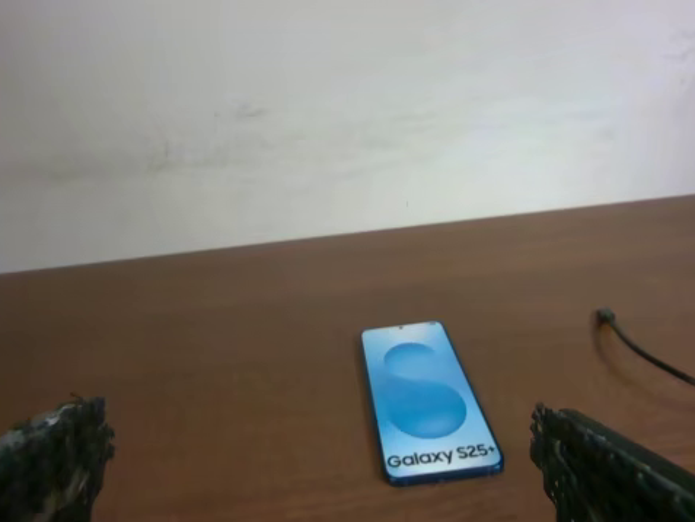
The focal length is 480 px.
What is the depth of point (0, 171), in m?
0.581
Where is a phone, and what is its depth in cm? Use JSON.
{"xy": [439, 445], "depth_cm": 30.7}
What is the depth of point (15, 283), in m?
0.609
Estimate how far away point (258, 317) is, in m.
0.481
